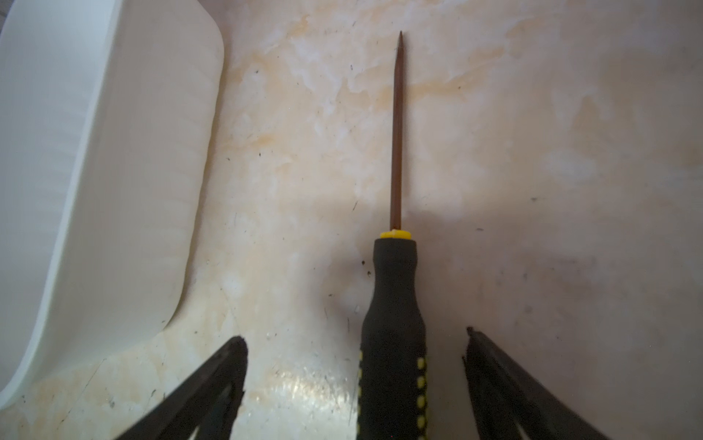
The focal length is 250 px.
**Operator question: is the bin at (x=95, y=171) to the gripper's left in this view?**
yep

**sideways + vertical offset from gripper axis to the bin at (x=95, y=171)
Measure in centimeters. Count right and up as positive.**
-11.5, 5.4

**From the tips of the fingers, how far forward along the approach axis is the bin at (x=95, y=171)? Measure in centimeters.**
4.7

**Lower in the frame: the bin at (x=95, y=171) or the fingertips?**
the fingertips

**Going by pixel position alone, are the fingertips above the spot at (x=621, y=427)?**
yep

